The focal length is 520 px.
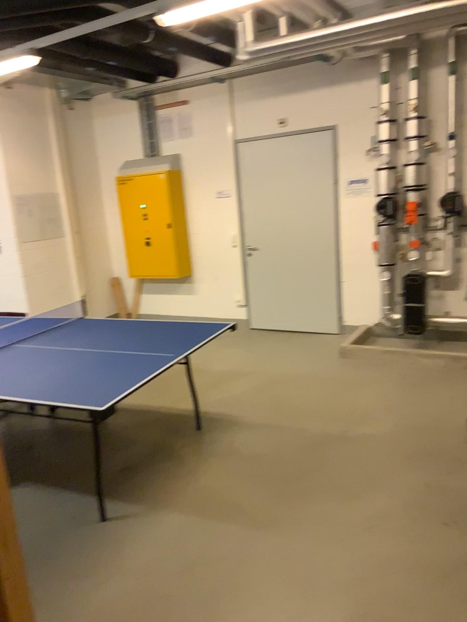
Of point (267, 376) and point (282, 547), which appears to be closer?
point (282, 547)

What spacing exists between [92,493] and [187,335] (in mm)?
1095

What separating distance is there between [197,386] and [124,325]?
1.09 m

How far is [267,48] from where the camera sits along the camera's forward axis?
411cm

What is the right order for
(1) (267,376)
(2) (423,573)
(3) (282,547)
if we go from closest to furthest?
(2) (423,573)
(3) (282,547)
(1) (267,376)

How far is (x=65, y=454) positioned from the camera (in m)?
3.51

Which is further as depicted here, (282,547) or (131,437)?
(131,437)

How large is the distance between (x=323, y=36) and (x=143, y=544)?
360cm

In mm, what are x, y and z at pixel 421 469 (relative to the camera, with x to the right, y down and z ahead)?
(1079, 945, 2971)

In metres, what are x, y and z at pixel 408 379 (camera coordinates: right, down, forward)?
(1.45, 0.62, 4.28)

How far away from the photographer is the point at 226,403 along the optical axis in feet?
13.6

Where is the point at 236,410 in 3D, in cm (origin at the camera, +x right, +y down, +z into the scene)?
(3, 82, 398)

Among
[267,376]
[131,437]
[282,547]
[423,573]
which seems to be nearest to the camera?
[423,573]

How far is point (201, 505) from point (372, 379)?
2106mm

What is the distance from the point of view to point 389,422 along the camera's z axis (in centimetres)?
356

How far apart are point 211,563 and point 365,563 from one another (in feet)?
2.24

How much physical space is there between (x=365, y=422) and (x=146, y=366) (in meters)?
1.67

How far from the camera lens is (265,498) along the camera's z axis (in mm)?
2822

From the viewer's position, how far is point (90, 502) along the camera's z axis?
288 cm

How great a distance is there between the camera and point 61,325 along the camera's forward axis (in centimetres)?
392

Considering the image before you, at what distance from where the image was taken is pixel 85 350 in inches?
128

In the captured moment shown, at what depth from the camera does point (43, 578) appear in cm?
232

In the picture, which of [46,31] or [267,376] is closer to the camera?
[46,31]
